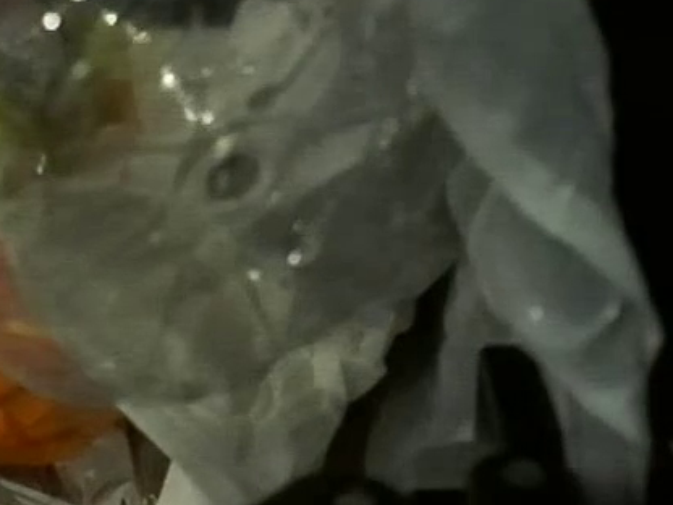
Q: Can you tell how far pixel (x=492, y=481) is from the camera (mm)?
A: It's roughly 126 millimeters from the lens.
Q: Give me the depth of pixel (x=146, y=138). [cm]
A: I'd say 19.0 centimeters.
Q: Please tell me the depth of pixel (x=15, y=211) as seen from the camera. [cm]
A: I'd estimate 18.9 centimeters.
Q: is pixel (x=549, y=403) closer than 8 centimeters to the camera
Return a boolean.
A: False
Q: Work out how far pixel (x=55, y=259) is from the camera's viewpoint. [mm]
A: Maybe 190 millimeters.
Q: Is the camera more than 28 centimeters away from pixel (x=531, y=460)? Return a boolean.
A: False
